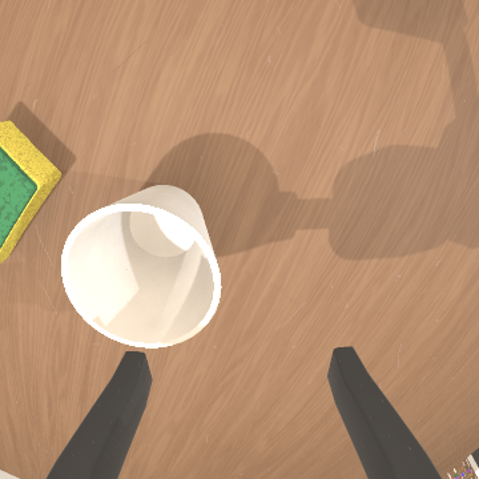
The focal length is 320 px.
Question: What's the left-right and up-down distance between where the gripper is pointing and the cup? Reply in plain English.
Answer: 5.8 cm to the left and 0.3 cm up, then it's aligned.

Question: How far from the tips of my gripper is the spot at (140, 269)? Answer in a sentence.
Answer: That's about 9.7 cm.

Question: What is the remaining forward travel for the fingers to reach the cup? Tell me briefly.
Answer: Roughly 7.8 cm ahead of the tips.

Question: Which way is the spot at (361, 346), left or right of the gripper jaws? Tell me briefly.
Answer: Looks like right.

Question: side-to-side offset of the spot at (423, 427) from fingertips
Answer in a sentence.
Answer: It's 25.5 cm to the right.

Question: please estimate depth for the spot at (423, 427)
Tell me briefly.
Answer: 33.3 cm.

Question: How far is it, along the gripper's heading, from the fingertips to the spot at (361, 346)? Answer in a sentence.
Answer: That'd be 10.4 cm.

